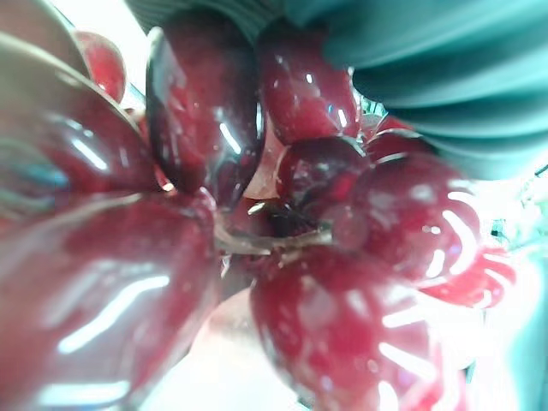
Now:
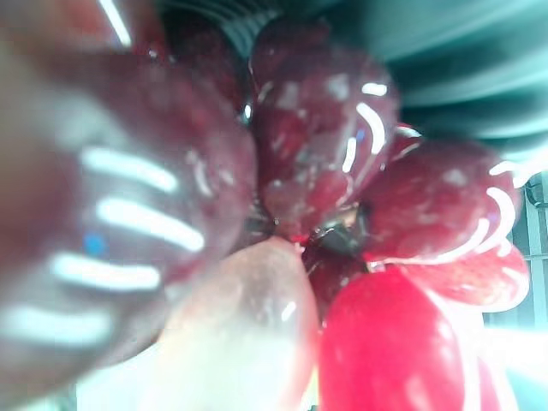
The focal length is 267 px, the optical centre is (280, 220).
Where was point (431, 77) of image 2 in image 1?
on the gripper
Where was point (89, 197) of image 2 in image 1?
out of view
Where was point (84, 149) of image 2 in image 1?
out of view
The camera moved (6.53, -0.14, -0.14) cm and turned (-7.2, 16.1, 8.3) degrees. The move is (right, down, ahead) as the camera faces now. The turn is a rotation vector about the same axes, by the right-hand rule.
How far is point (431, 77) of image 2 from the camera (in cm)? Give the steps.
In image 1: it moves with the camera, so can't triangulate
Depth ≈ 5.4 cm
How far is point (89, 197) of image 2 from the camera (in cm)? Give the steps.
In image 1: out of view, so can't triangulate
Depth ≈ 3.8 cm
